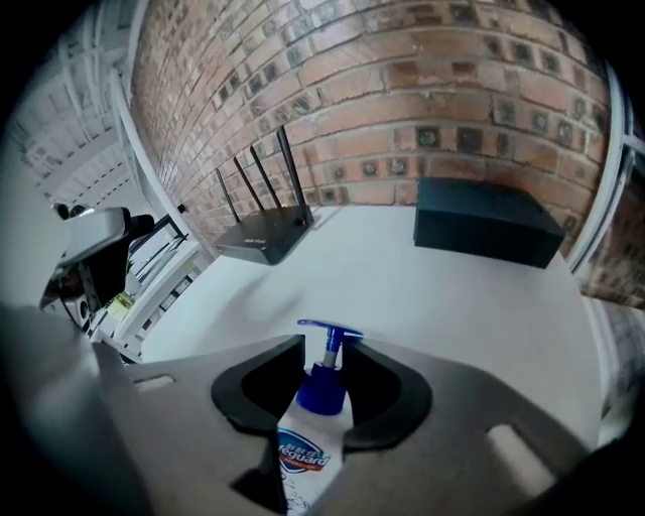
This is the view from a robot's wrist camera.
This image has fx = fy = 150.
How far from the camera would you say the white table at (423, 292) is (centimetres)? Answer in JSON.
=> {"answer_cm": 16.7}
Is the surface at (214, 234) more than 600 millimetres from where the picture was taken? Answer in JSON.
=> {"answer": true}
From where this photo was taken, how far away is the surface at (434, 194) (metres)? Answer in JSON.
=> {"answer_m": 0.200}
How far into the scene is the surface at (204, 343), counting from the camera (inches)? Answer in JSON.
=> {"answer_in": 7.6}
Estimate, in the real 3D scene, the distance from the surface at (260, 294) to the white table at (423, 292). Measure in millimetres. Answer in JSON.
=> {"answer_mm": 243}
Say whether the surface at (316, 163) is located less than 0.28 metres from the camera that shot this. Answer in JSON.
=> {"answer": false}
